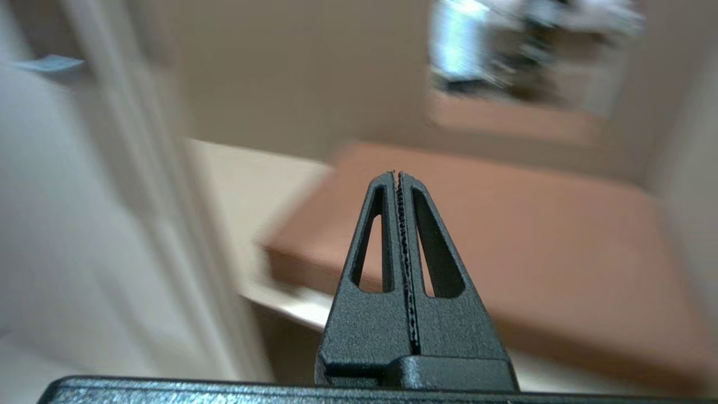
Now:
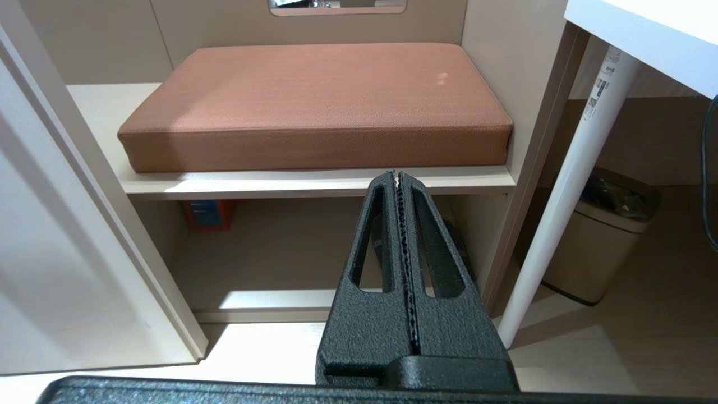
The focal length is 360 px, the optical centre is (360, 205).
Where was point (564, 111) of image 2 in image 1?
out of view
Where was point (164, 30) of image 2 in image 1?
[328, 117]
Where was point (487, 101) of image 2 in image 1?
[688, 320]
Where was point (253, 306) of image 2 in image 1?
out of view
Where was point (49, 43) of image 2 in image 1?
[236, 113]
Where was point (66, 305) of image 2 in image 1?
[181, 374]
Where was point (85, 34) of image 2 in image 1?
[264, 110]
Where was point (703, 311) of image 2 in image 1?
out of view
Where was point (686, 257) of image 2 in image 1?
out of view
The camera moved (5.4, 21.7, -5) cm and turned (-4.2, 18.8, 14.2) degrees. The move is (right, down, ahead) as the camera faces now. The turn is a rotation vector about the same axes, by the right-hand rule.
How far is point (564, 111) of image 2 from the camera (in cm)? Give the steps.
In image 1: out of view, so can't triangulate
Depth ≈ 55.0 cm
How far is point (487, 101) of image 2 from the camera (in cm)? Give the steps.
In image 1: (688, 320)
Lens distortion: small
Without the rotation = (688, 320) rotated by (4.2, -18.8, -14.2) degrees = (526, 219)
Shift in y = 219 - 101 = 118 px
Pixels from centre = 219 - 205 = 14 px
Depth = (focal length * move down - pixels from centre * move ahead) / shift = (360 * 21.7 - 14 * (-5)) / 118 = (7812 - (-70)) / 118 = 7882 / 118 = 66.8 cm
